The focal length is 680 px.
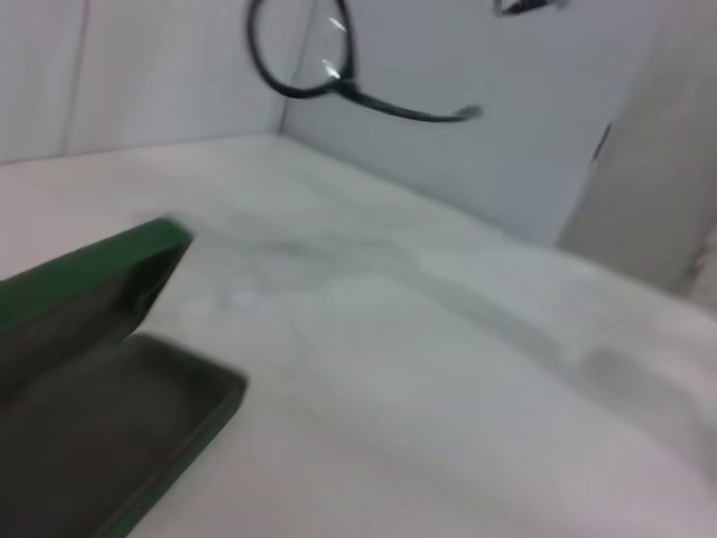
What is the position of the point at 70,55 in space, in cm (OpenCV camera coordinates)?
(-21.6, -16.7, 53.0)

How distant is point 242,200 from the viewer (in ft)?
2.059

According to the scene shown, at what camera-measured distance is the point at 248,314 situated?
43.3 cm

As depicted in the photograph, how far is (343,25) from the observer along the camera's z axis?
855 millimetres

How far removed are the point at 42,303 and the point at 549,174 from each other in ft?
2.239

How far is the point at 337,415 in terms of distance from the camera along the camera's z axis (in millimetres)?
361

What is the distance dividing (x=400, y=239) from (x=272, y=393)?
33.9cm

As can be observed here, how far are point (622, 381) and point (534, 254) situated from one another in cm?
27.0

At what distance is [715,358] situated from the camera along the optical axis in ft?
2.096

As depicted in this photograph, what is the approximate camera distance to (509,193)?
83.0 centimetres

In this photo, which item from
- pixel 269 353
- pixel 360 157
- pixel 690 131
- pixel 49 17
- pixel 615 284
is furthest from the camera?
pixel 690 131

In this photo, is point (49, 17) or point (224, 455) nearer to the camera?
point (224, 455)

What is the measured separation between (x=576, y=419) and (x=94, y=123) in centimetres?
45.1

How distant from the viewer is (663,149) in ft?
5.089

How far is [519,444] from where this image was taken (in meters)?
0.393

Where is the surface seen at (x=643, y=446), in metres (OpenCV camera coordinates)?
(0.186, 0.111, 0.437)

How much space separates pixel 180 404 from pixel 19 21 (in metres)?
0.319

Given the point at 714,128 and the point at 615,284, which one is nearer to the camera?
the point at 615,284

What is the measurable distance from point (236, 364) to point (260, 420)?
0.161ft

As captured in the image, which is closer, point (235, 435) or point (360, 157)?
point (235, 435)

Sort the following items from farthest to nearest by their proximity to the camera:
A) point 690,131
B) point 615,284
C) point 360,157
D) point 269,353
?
point 690,131, point 360,157, point 615,284, point 269,353

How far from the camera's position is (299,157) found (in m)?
0.842

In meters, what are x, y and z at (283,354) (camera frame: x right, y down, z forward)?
(-0.039, 0.049, 0.401)
